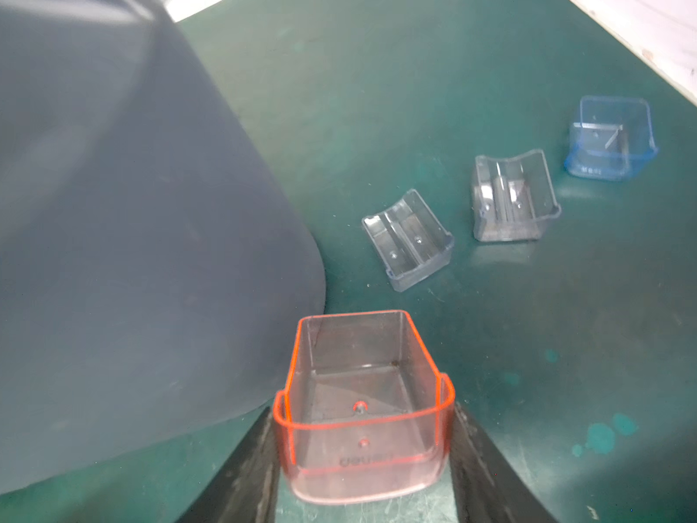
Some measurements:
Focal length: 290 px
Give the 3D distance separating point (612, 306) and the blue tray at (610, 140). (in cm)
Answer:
Around 14.0cm, point to point.
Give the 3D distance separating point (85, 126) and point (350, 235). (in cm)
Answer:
Around 22.5cm, point to point.
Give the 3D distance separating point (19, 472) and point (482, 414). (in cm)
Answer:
Around 23.3cm, point to point.
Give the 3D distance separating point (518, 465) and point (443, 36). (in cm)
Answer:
Around 40.5cm, point to point.
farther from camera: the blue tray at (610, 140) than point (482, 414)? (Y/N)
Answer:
Y
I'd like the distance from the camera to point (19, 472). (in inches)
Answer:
Its depth is about 3.8in.
